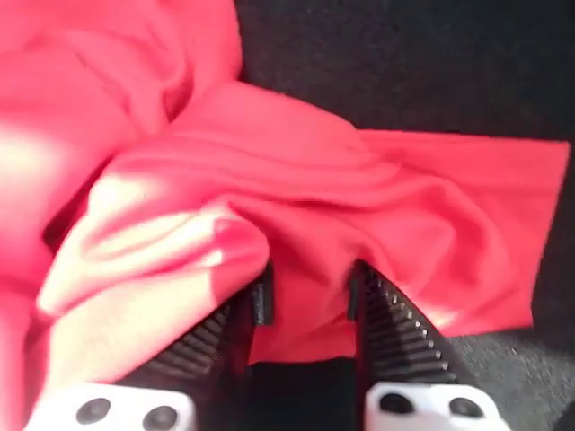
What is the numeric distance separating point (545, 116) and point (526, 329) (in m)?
0.08

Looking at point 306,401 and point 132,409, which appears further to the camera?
point 306,401

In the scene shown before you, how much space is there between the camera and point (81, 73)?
0.405 feet

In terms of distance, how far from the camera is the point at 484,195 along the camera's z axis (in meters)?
0.14

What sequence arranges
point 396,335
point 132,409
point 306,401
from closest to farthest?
point 132,409 < point 396,335 < point 306,401

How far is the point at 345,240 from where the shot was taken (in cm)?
13.0

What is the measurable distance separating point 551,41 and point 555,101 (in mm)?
18

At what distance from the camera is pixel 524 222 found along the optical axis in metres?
0.14

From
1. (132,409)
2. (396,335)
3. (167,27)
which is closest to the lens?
(132,409)

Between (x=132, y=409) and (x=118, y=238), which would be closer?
(x=132, y=409)

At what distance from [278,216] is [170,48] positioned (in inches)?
2.39

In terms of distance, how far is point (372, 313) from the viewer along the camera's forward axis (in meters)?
0.10

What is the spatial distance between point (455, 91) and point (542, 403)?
0.406 ft

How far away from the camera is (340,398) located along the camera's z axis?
0.16m

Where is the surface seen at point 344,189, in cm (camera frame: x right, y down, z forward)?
(1.9, -0.7, 12.9)

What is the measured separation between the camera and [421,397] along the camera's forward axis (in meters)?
0.08

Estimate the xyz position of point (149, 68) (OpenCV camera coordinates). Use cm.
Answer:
(-4.1, -4.3, 12.4)

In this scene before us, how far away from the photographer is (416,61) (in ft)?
0.42

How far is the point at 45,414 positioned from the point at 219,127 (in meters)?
0.09

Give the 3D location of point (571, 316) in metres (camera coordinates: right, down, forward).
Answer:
(0.103, 0.038, 0.146)

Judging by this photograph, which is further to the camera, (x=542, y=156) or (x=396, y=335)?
(x=542, y=156)

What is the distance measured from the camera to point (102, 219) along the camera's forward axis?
124mm

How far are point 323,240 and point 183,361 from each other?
5.7cm
